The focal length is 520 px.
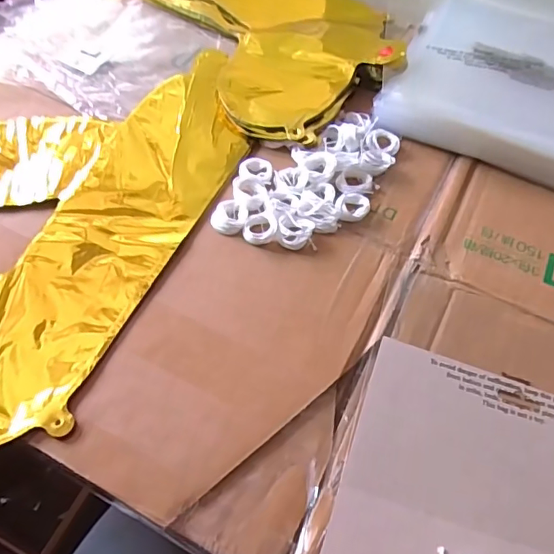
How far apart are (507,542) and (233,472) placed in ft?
0.546

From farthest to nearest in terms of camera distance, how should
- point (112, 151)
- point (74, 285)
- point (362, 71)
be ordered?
point (362, 71)
point (112, 151)
point (74, 285)

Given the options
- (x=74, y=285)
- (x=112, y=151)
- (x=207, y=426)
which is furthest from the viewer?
(x=112, y=151)

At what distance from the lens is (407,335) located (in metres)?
0.375

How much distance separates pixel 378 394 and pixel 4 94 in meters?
0.447

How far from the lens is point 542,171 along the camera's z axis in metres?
0.462

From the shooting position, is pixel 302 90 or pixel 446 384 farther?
pixel 302 90

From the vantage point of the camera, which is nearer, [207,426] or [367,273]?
[207,426]

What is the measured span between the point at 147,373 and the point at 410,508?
186mm

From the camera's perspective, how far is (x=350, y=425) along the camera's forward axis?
34.0cm

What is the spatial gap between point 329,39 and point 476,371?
0.374 metres

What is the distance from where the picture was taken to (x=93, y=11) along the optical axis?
1.941 feet

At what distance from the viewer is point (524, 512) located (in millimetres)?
318

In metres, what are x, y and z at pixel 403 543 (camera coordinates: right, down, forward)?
(0.072, 0.152, 0.300)

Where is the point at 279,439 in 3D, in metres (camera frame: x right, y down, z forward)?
(0.002, 0.102, 0.331)

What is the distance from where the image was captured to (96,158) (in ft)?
1.496

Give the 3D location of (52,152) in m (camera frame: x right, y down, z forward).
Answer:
(-0.195, -0.109, 0.456)

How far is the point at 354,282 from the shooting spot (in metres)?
0.397

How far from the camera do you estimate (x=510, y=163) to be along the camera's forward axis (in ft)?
1.541

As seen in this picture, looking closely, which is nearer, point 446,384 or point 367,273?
point 446,384

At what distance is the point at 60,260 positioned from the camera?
15.39 inches

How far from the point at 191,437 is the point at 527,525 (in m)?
0.210

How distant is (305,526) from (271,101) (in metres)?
0.362
